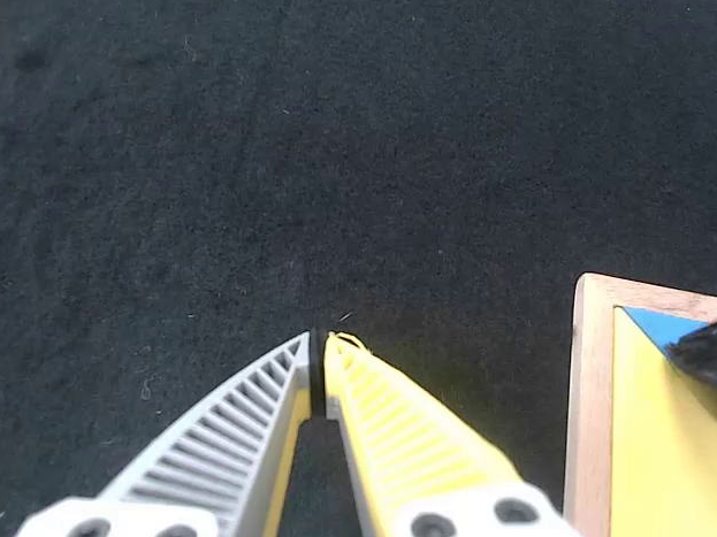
Prompt: What depth would a depth sensor at the camera report for pixel column 22, row 63? Use millimeters.
Response: The depth is 211 millimetres.

Prompt: Find which of pixel column 643, row 261 and pixel column 178, row 43 lies farther from the camera.
Response: Pixel column 178, row 43, by depth.

Prompt: Please identify which of pixel column 612, row 277 and pixel column 112, row 458 is nearest the camera.
Response: Pixel column 112, row 458.

Prompt: Which object has the greater depth, pixel column 518, row 199 or pixel column 122, row 23?
Response: It would be pixel column 122, row 23.

Prompt: Checking: how far is pixel column 178, row 43 from pixel column 643, row 261? Use millimeters.
Response: It comes to 198 millimetres.

Prompt: Please give distance of pixel column 518, row 199 from pixel column 112, row 458. Use millimeters.
Response: Estimated: 157 millimetres.

